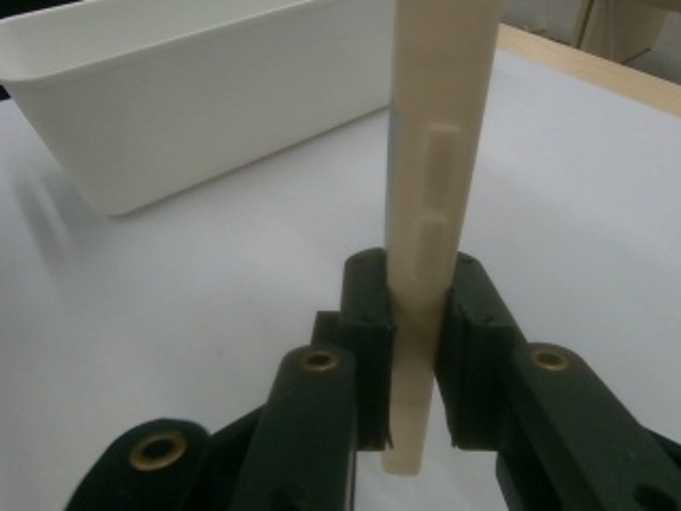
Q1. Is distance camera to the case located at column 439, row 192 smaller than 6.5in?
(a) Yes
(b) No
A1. a

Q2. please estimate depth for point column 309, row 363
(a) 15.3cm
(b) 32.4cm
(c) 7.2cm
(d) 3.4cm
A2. c

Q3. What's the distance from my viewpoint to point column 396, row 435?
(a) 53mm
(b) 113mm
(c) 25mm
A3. b

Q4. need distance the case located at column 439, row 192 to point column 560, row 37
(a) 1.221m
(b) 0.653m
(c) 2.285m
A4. c

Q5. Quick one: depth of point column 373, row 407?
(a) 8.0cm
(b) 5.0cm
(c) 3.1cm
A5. a

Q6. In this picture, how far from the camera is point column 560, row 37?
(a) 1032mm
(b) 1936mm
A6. b

